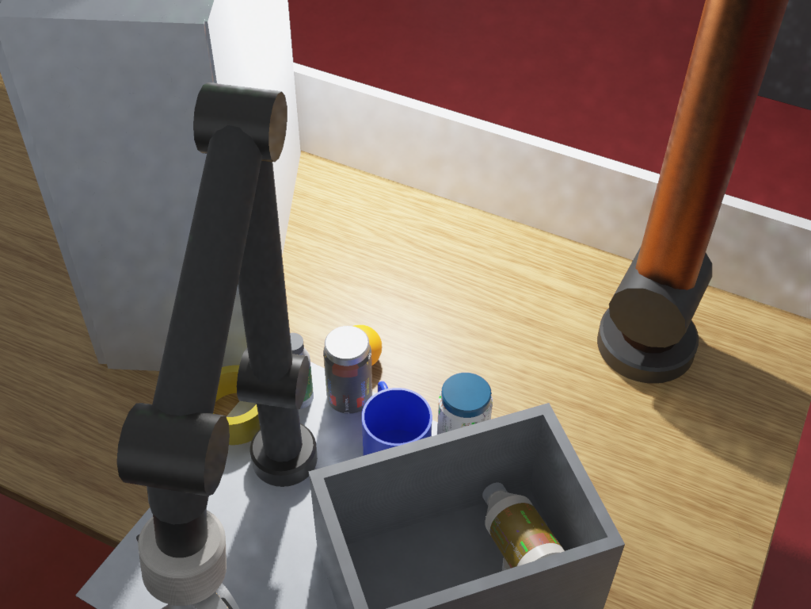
What's the camera depth reading for the bottle at <517, 527>? (Unit: meters) Leave out the unit.
=> 1.24
i need the depth for the spot at <384, 564>
(Unit: meters) Leave out the unit.
=> 1.31
What's the distance from my viewpoint to the spot at <437, 549>? (Unit: meters) Leave out the unit.
=> 1.33
Work out how far the jar at <348, 369> is from the camera's viewpoint. (Unit: meters) Leave out the unit.
=> 1.39
the depth at the spot at <382, 549>? (Unit: meters) Leave out the unit.
=> 1.33
does the camera sit more than 8 m from the spot at <328, 39>
True or false?
=> false
Depth to the spot at <433, 486>, please. (Unit: meters) Leave out the unit.
=> 1.30
